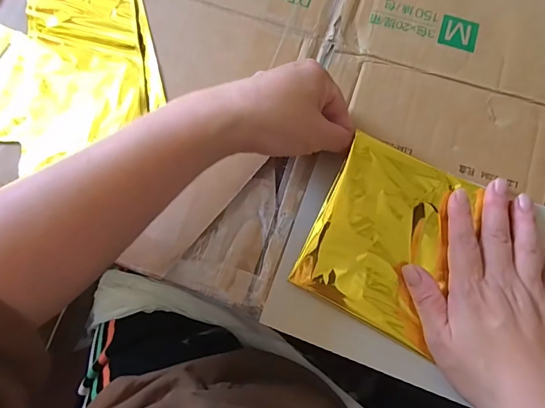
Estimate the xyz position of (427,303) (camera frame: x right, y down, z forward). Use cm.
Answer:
(11.2, 7.1, 29.7)

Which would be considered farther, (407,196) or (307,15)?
(307,15)

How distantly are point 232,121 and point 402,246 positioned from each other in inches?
6.67

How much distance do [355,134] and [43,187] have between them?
21.9 cm

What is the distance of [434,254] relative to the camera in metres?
0.323

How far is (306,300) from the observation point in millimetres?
308

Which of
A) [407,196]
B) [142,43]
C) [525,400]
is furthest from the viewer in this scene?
[142,43]

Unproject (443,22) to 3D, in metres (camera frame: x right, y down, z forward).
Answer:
(0.160, -0.171, 0.365)

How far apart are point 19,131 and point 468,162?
0.385 metres

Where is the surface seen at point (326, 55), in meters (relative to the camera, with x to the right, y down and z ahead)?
(0.049, -0.138, 0.360)

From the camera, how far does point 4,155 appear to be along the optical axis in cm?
34.3

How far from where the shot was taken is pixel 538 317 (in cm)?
28.0

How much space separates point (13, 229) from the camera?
0.665ft

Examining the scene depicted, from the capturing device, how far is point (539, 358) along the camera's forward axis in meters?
0.263

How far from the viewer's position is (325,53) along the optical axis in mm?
360

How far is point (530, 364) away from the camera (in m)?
0.260

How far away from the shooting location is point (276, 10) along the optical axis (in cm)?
37.2

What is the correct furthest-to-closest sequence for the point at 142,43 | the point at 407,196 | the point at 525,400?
the point at 142,43 > the point at 407,196 > the point at 525,400

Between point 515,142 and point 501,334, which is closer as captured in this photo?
point 501,334

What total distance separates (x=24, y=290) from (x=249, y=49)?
0.869 ft

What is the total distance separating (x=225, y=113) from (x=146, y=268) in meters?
0.157

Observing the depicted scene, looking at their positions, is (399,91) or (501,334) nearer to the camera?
(501,334)

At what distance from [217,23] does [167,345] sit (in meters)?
0.356
